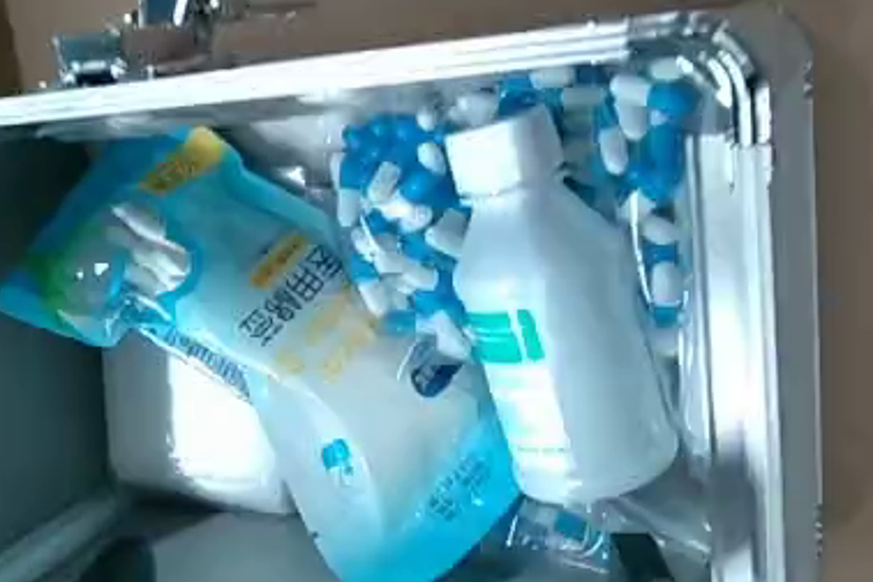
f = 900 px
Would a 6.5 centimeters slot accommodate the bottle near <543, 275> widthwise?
yes

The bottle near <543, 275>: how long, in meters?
0.102 meters

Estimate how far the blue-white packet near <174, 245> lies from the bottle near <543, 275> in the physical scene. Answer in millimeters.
114 millimeters

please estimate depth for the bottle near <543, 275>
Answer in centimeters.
21.9 centimeters

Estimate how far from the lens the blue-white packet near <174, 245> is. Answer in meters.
0.265 meters

